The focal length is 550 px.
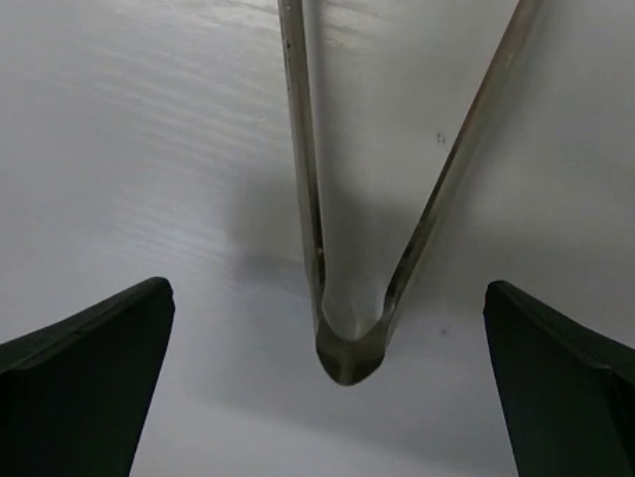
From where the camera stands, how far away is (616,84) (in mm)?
143

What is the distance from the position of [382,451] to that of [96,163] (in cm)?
13.7

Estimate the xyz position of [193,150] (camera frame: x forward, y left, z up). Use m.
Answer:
(0.169, 0.038, 0.027)

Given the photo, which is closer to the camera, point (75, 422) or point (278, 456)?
point (75, 422)

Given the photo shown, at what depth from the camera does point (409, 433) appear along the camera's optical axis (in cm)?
18.9

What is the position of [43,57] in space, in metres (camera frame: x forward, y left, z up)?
(0.167, 0.083, 0.055)

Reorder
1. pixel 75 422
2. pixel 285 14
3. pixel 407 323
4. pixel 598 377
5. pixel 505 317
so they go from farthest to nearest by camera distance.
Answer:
pixel 407 323
pixel 285 14
pixel 505 317
pixel 75 422
pixel 598 377

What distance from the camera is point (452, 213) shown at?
0.16 metres

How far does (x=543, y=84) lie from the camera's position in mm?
146

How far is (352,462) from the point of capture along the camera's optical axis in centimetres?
19.6

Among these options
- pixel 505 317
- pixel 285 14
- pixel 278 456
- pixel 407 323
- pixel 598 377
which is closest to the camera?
pixel 598 377

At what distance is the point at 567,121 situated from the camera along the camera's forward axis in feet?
0.48

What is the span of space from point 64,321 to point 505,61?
0.13 metres

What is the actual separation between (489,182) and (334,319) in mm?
66

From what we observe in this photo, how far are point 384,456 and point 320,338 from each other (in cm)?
5.2

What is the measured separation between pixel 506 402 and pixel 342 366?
60 millimetres

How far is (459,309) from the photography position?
171mm

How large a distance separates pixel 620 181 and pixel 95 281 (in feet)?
0.56

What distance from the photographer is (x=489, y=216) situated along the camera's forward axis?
16.0 centimetres

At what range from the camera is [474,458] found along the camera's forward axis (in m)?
0.19

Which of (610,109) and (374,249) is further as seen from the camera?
(374,249)

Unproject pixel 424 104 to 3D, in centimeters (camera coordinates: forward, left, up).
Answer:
(15.3, -3.1, 3.8)

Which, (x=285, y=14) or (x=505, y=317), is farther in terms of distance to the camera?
(x=285, y=14)
